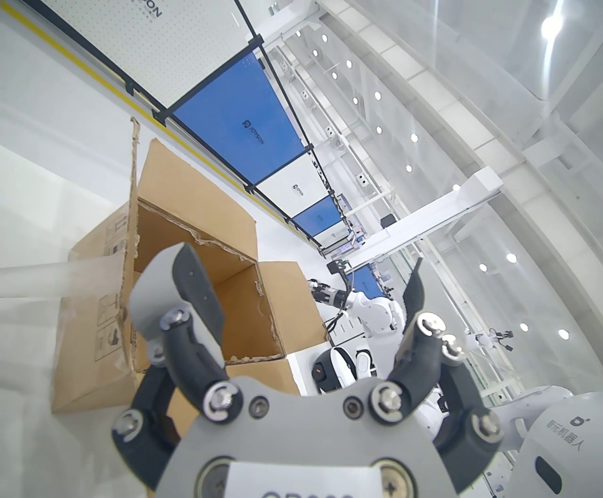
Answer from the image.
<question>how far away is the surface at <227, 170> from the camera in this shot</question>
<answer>about 10 ft</answer>
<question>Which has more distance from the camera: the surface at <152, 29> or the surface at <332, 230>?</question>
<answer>the surface at <332, 230></answer>
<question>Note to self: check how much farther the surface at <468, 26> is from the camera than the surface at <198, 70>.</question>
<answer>about 10 ft</answer>
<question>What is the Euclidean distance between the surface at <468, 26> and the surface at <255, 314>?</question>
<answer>about 27 ft</answer>
